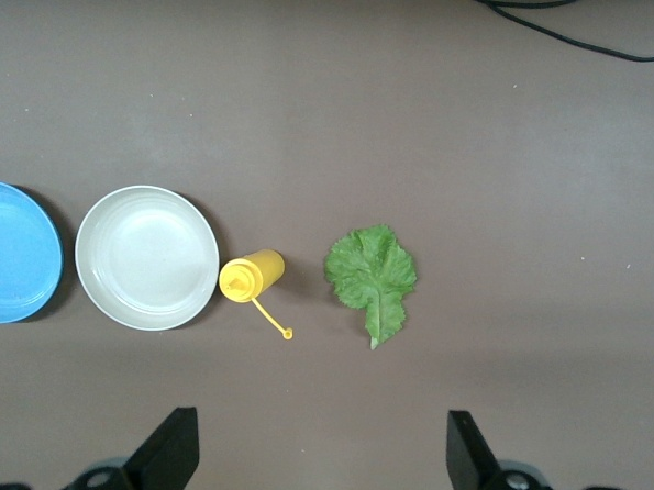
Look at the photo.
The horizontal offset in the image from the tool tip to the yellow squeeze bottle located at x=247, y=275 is 98mm left.
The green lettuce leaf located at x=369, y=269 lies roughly 417mm from the fingertips.
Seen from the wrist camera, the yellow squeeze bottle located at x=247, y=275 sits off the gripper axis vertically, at 17mm up.
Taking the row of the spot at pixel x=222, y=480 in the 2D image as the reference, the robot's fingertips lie above it.
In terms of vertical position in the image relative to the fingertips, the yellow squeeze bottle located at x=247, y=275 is further up.
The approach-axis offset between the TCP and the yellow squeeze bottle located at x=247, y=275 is 285mm.
